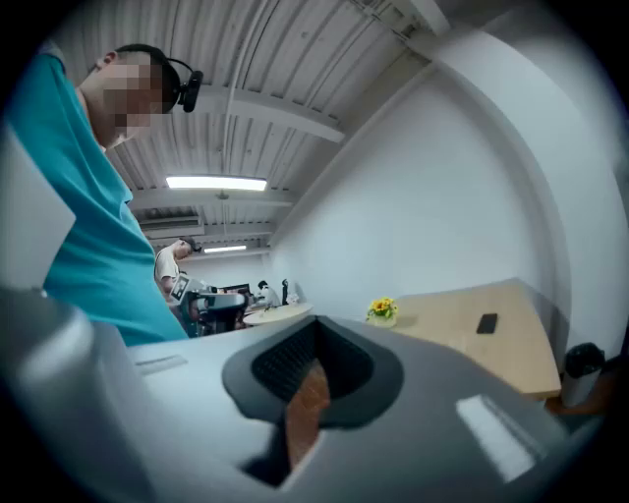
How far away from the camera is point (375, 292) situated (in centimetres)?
154.9

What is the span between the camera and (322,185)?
2.178 m

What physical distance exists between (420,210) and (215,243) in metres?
5.567

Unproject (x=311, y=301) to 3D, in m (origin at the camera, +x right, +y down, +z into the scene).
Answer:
(-0.082, 1.064, 2.824)

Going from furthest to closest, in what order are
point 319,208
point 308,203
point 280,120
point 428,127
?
point 308,203, point 319,208, point 280,120, point 428,127

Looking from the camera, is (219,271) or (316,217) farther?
(219,271)

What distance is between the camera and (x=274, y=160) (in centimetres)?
206.4

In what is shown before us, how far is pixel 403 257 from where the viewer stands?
125.9 cm

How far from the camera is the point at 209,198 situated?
6.786 feet

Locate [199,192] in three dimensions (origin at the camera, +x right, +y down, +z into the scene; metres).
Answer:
(-1.911, -0.908, 1.994)

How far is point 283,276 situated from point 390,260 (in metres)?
3.194

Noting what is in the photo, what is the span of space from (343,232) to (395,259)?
2.556 feet

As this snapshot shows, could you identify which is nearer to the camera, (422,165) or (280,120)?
(422,165)

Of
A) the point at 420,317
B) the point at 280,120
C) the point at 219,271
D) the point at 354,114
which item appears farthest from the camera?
the point at 219,271

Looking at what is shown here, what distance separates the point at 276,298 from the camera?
3111mm

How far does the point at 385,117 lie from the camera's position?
1.159 metres

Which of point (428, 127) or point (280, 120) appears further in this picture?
point (280, 120)

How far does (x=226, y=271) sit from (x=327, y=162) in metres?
4.699

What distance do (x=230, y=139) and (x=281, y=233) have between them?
2.584m

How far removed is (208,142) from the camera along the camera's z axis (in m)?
1.412

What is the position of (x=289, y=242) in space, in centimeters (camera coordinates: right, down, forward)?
(-60.6, -11.9, 344.9)

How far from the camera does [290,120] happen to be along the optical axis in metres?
1.216

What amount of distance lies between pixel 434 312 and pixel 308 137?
2.303m
